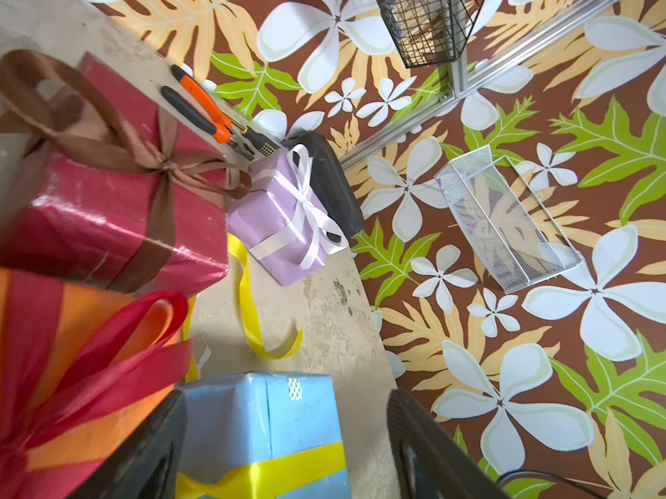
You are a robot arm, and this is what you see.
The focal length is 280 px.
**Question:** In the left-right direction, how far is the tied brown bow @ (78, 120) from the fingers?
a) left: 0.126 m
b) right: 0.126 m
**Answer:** a

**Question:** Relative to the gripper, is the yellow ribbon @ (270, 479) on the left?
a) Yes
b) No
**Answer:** a

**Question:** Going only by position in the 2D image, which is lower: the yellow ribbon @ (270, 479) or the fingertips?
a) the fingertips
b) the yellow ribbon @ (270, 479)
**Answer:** b

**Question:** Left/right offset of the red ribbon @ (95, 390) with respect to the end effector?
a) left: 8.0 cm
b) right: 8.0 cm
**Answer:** a

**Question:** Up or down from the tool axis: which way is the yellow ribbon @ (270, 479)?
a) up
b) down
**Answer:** b

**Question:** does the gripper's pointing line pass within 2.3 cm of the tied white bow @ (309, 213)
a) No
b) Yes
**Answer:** a

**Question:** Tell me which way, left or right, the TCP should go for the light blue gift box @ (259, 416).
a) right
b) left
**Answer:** b

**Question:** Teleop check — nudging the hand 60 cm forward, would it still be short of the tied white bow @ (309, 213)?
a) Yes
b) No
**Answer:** b

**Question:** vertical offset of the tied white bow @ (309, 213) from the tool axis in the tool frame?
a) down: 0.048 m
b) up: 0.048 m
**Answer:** a

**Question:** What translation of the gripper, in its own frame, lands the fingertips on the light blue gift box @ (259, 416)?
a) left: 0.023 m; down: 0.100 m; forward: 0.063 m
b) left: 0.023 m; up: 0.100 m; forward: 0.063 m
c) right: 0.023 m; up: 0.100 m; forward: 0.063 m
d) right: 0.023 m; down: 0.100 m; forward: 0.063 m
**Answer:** a

